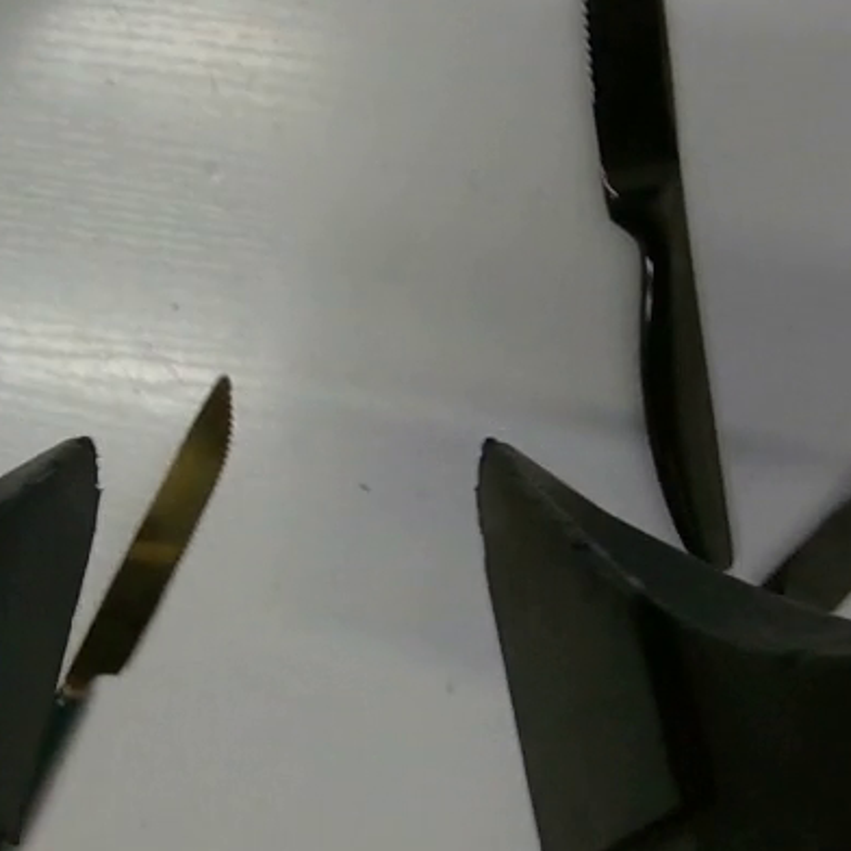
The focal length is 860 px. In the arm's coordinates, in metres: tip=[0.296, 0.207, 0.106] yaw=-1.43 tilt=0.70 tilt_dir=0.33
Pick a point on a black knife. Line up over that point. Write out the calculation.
Black knife: pixel (628, 46)
Going straight down, the gripper lands at: (350, 359)
Error right in the picture ≈ 0.069 m
Error up in the picture ≈ 0.082 m
Picture right, in the arm's axes = (cos(yaw), sin(yaw)) = (cos(-1.43), sin(-1.43)) = (0.140, -0.990)
Picture up, in the arm's axes = (-sin(yaw), cos(yaw)) = (0.990, 0.140)
Move = error right × picture right + error up × picture up = 0.069 × (0.140, -0.990) + 0.082 × (0.990, 0.140) = (0.091, -0.057) m
New position = tip + move = (0.296, 0.207) + (0.091, -0.057) = (0.387, 0.150) m
Distance to move = √(0.091² + (-0.057)²) = 0.107 m
Already lined up (within 0.02 m)? 0.107 ≥ 0.02, so no
